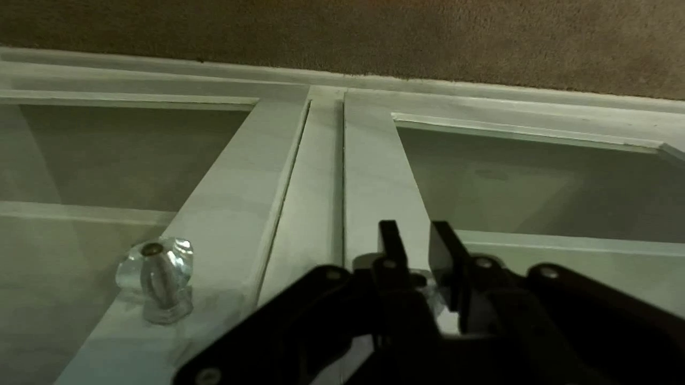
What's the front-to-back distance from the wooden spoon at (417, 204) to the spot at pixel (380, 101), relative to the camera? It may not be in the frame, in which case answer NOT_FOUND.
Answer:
NOT_FOUND
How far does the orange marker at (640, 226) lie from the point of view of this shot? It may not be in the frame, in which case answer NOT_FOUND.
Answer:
NOT_FOUND
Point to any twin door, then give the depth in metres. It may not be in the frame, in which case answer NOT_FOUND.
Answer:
(229, 213), 0.250 meters
